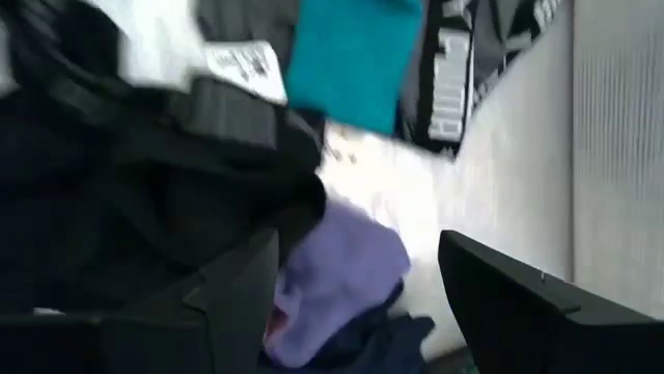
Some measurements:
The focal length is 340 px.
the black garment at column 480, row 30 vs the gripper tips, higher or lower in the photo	higher
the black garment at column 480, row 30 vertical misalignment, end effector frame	up 7.6 centimetres
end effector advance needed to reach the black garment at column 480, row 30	15.9 centimetres
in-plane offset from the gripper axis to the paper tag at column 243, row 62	left 6.8 centimetres and up 5.5 centimetres
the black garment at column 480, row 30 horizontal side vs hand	right
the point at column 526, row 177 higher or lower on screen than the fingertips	higher
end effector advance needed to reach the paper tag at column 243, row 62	14.1 centimetres
